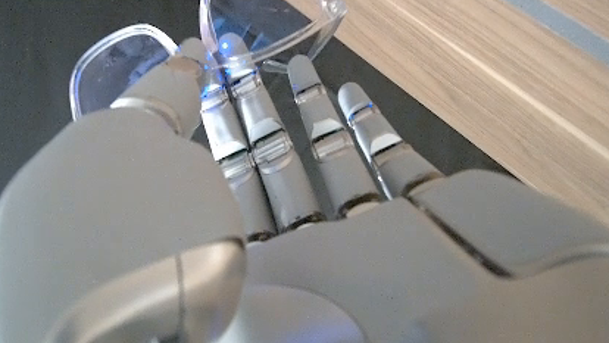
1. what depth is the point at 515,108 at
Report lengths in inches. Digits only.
14.9
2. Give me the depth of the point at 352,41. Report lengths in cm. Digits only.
49.8
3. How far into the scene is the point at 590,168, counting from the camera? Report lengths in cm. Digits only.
38.1
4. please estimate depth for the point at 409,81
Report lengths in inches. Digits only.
19.0
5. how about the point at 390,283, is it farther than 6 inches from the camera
no
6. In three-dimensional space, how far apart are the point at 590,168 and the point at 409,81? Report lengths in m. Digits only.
0.207
